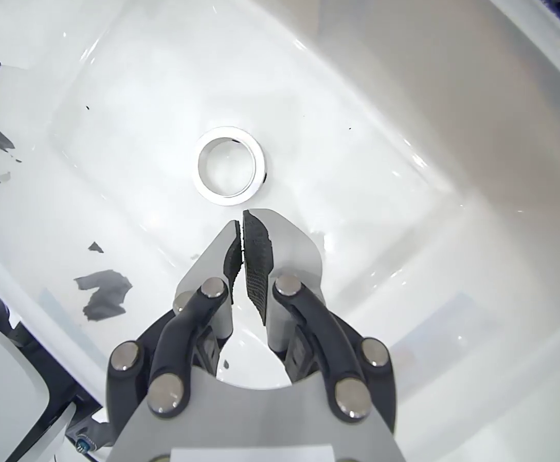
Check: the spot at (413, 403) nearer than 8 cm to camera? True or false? False.
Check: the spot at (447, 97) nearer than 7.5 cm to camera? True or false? False.
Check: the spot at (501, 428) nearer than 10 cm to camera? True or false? False.
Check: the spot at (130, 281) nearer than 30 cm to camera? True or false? True.
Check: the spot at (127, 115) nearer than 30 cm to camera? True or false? True.
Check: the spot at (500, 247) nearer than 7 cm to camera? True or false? False.
